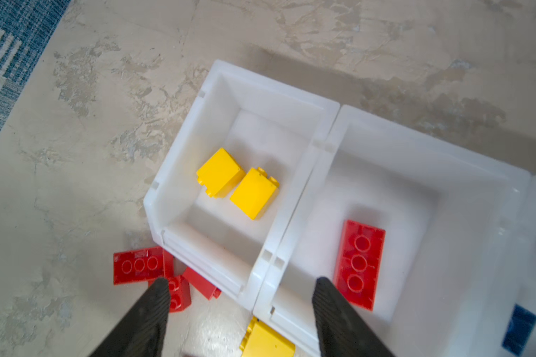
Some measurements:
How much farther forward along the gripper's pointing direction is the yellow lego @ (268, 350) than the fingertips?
Approx. 5.4cm.

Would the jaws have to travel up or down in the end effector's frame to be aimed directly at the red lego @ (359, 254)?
Down.

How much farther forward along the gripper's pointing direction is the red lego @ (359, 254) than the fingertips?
Approx. 9.1cm.

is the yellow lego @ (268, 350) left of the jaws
No.

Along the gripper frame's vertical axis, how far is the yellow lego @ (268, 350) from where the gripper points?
Down by 14.3cm.

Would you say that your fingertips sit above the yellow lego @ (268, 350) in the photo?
Yes.

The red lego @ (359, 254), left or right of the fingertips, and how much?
Right by 10.3cm.

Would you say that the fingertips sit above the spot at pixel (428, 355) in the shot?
Yes.

